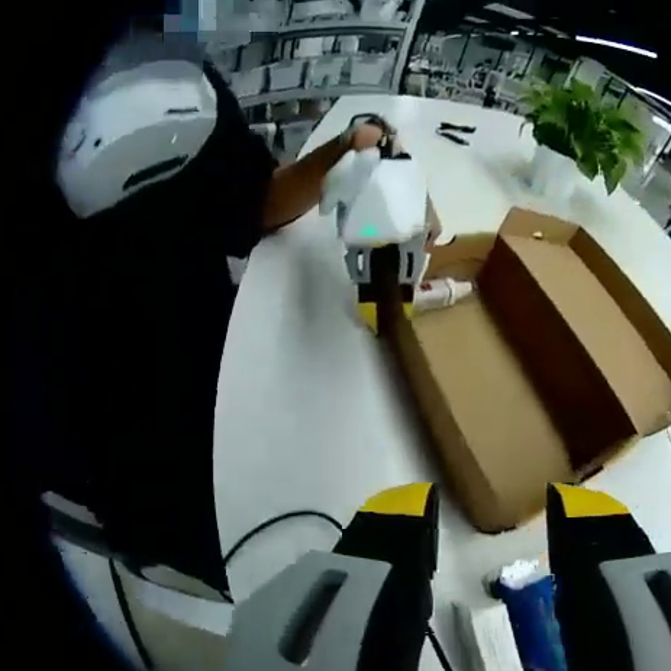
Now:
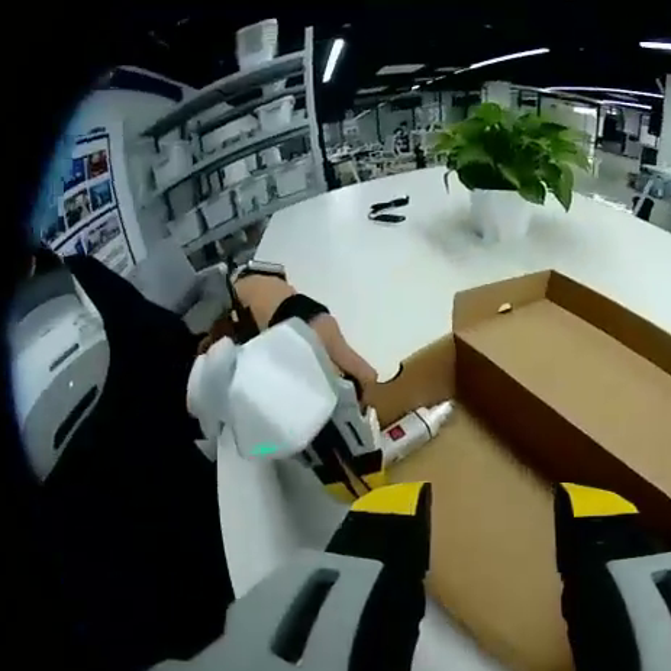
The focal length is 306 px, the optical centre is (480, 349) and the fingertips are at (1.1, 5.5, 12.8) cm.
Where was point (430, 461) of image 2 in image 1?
[443, 325]
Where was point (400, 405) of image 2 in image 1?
[436, 269]
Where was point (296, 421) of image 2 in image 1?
[405, 219]
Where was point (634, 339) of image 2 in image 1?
[623, 299]
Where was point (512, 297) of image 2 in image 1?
[546, 231]
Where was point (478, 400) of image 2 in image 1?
[493, 293]
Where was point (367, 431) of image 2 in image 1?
[419, 267]
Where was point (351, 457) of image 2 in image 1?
[396, 283]
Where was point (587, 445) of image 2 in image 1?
[576, 350]
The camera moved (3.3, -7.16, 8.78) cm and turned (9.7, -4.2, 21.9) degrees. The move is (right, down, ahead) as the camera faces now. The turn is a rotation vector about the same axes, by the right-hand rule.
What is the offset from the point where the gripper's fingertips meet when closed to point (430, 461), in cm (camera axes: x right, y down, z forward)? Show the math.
In image 1: (443, 325)
Lens distortion: too large to triangulate
Depth ≈ 29.0 cm
Right of the camera ≈ -4.9 cm
Down from the camera ≈ 11.4 cm
From the fingertips = (right, down, depth) − fingertips = (-4.9, 11.4, 29.0) − (1.1, 5.5, 12.8) = (-6.0, 5.9, 16.2) cm
Between the fingers? no
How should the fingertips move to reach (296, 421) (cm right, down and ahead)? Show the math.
In image 1: (405, 219)
Lens distortion: too large to triangulate
Depth ≈ 13.7 cm
Right of the camera ≈ -9.7 cm
Down from the camera ≈ 3.8 cm
From the fingertips = (right, down, depth) − fingertips = (-9.7, 3.8, 13.7) − (1.1, 5.5, 12.8) = (-10.8, -1.7, 0.9) cm
Between the fingers? no
